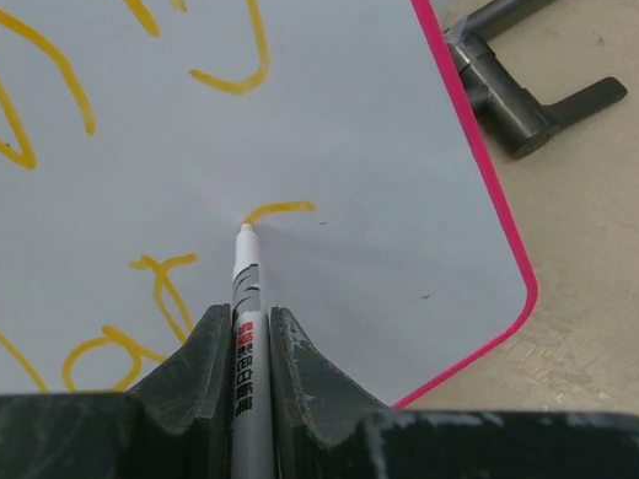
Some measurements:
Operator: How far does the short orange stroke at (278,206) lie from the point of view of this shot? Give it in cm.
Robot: 18.8 centimeters
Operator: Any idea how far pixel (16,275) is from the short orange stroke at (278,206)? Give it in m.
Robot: 0.092 meters
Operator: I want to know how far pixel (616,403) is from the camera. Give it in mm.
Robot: 286 millimeters
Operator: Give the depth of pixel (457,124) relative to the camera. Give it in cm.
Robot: 19.5 centimeters
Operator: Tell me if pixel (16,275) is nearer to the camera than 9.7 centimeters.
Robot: no
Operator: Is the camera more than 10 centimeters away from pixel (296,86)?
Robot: yes
